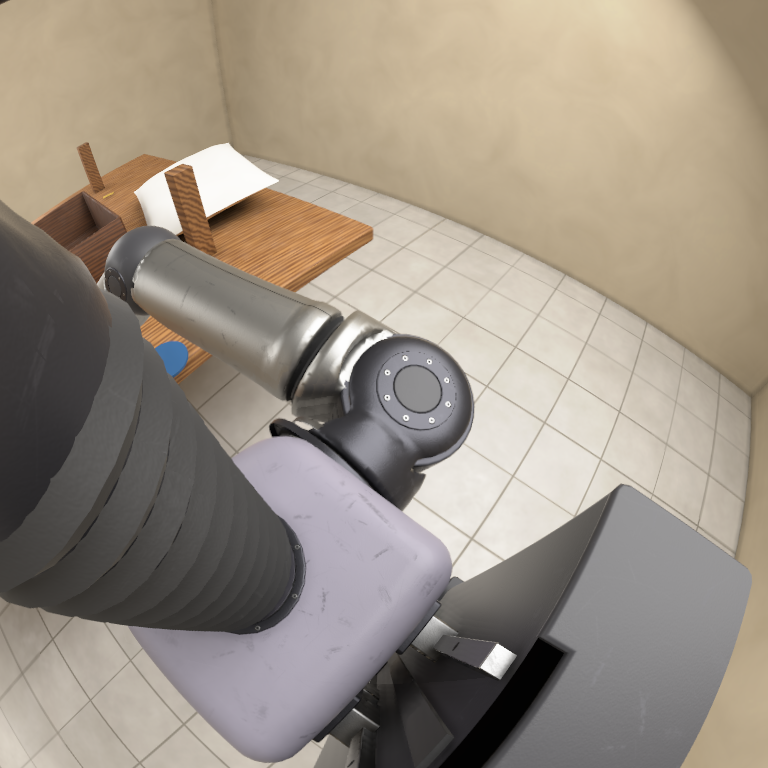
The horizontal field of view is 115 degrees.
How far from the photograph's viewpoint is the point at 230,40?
7.350 ft

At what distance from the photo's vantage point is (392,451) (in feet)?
0.78

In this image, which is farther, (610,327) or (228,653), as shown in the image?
(610,327)

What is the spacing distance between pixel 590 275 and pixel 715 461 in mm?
1292

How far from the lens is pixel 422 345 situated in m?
0.28

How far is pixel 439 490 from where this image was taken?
1349 mm

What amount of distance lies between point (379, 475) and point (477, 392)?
1.43 m

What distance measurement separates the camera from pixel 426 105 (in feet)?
6.25

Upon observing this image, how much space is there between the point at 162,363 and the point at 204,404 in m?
1.65

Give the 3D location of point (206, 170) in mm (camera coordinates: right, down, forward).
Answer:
(-597, -718, 1048)

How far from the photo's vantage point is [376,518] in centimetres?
18.5

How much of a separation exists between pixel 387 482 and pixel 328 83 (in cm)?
298.5

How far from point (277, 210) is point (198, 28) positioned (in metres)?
3.12

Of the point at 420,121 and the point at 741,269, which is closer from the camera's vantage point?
the point at 741,269

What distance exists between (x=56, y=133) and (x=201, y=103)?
1.44 m

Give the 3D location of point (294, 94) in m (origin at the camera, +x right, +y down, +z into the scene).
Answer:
(-0.719, -2.324, 2.391)

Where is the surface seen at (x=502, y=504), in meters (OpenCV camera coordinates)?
(0.437, 0.444, 1.314)

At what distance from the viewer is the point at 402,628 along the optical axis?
158 millimetres

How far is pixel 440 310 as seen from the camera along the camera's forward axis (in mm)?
1894

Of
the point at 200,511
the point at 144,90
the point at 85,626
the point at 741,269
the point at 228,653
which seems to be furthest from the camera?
the point at 144,90

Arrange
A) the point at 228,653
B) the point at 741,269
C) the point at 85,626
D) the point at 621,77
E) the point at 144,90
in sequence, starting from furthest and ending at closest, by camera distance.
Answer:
the point at 144,90, the point at 741,269, the point at 621,77, the point at 85,626, the point at 228,653

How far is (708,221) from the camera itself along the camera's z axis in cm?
129.6
